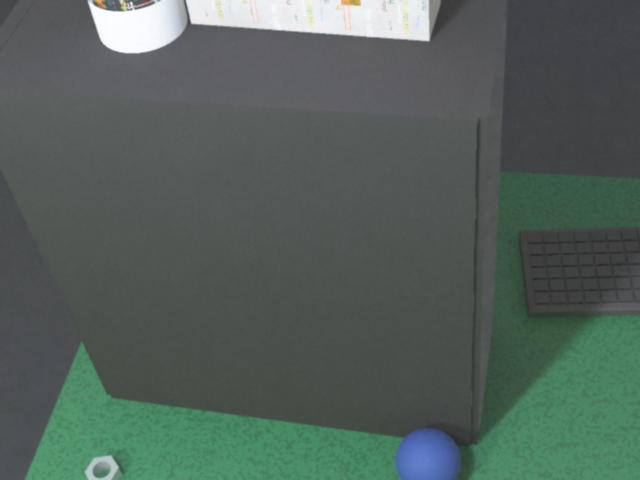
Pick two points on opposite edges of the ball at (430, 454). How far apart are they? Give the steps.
Actual size ≈ 6.3 cm
Endpoints: (396, 454), (459, 454)
Apparent size = 459 − 396 = 63 px
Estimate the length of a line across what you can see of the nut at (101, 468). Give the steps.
Actual size ≈ 3.4 cm
Endpoints: (87, 468), (118, 468)
Apparent size = 118 − 87 = 31 px
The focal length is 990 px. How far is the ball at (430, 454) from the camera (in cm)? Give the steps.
Distance = focal length × actual size ÷ apparent size = 990 × 6.3 ÷ 63 = 99.0 cm
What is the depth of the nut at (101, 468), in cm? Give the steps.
Distance = focal length × actual size ÷ apparent size = 990 × 3.4 ÷ 31 = 108.6 cm
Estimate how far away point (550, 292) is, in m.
1.164
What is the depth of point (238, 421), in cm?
110.5
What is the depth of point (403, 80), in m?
0.754
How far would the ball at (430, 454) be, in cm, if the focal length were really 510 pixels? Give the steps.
Distance = focal length × actual size ÷ apparent size = 510 × 6.3 ÷ 63 = 51.0 cm
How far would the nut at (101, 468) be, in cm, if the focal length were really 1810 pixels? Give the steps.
Distance = focal length × actual size ÷ apparent size = 1810 × 3.4 ÷ 31 = 198.5 cm
